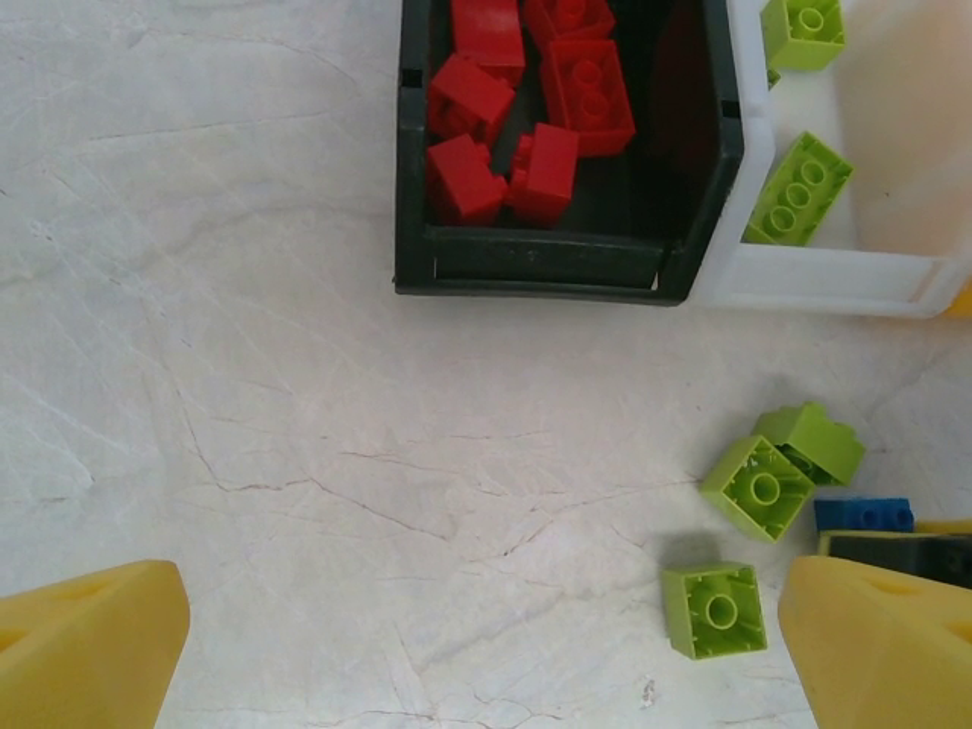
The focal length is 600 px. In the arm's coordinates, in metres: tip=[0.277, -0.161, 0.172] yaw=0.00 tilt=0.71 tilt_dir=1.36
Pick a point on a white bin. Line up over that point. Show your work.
White bin: pixel (828, 275)
Spot straight below the gripper: (409, 542)
Gap right in the picture ≈ 0.168 m
Gap up in the picture ≈ 0.107 m
Picture right, in the arm's axes = (cos(yaw), sin(yaw)) = (cos(0.00), sin(0.00)) = (1.000, 0.000)
Picture up, in the arm's axes = (-sin(yaw), cos(yaw)) = (0.000, 1.000)
Move = gap right × picture right + gap up × picture up = 0.168 × (1.000, 0.000) + 0.107 × (0.000, 1.000) = (0.168, 0.107) m
Target = tip + move = (0.277, -0.161) + (0.168, 0.107) = (0.445, -0.054) m
Distance to move = √(0.168² + 0.107²) = 0.199 m
Lined up before the move (within 0.02 m)? 0.199 ≥ 0.02, so no
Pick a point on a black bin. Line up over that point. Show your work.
Black bin: pixel (530, 261)
Spot straight below the gripper: (409, 542)
Gap right in the picture ≈ 0.041 m
Gap up in the picture ≈ 0.107 m
Picture right, in the arm's axes = (cos(yaw), sin(yaw)) = (cos(0.00), sin(0.00)) = (1.000, 0.000)
Picture up, in the arm's axes = (-sin(yaw), cos(yaw)) = (0.000, 1.000)
Move = gap right × picture right + gap up × picture up = 0.041 × (1.000, 0.000) + 0.107 × (0.000, 1.000) = (0.041, 0.107) m
Target = tip + move = (0.277, -0.161) + (0.041, 0.107) = (0.318, -0.054) m
Distance to move = √(0.041² + 0.107²) = 0.115 m
Lined up before the move (within 0.02 m)? 0.115 ≥ 0.02, so no
